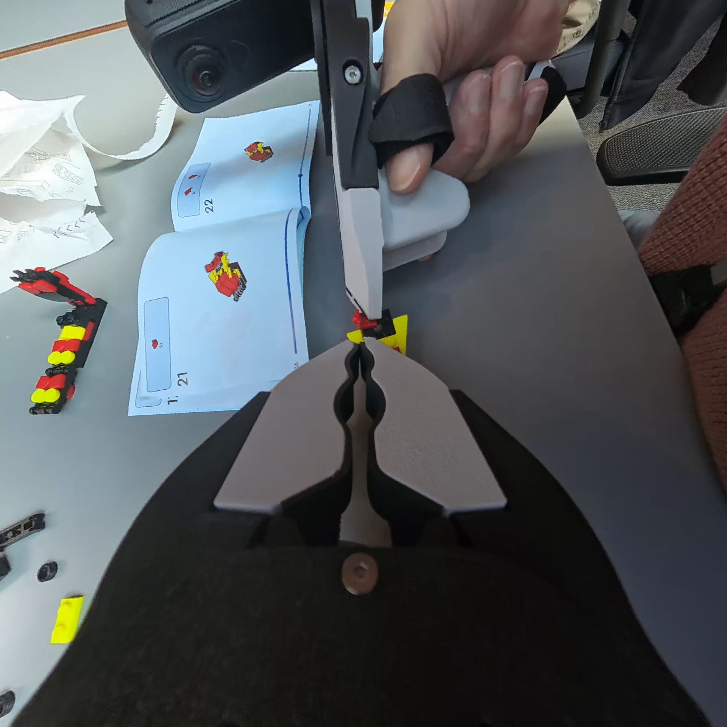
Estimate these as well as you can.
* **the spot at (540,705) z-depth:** 3.8 cm
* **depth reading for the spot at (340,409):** 9.4 cm
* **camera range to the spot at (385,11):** 28.8 cm
